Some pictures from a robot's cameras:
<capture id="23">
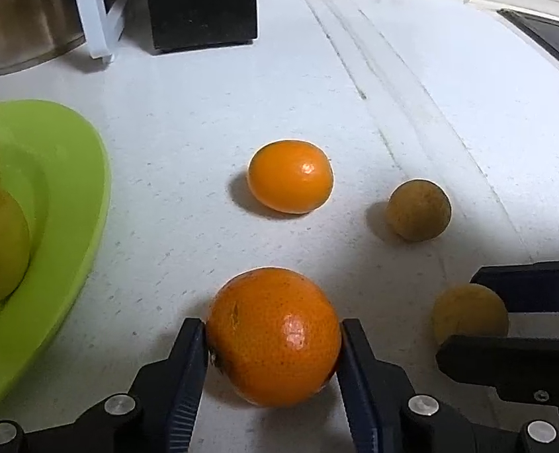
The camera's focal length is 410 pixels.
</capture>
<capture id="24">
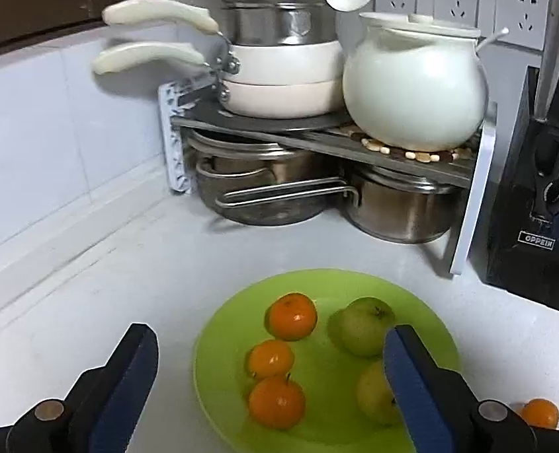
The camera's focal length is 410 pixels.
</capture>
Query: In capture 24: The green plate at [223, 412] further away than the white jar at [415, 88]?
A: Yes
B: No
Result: B
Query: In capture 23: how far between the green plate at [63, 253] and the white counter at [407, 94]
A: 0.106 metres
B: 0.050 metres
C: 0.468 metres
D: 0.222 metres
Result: D
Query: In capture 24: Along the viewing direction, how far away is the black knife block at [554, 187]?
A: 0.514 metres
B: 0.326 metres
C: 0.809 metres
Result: B
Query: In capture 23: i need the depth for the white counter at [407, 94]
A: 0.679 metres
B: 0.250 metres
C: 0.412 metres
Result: B
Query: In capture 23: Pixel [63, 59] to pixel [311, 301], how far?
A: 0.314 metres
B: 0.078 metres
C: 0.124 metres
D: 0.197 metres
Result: A
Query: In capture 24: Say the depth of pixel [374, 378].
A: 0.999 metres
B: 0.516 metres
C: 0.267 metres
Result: C
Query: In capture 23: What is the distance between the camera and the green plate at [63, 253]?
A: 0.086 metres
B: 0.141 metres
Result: B
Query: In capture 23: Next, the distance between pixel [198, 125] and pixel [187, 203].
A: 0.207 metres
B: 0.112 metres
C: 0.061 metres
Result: C
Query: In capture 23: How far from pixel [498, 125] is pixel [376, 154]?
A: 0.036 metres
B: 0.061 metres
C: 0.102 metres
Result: C
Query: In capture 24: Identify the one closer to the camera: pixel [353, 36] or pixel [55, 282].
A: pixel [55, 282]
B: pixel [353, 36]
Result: A
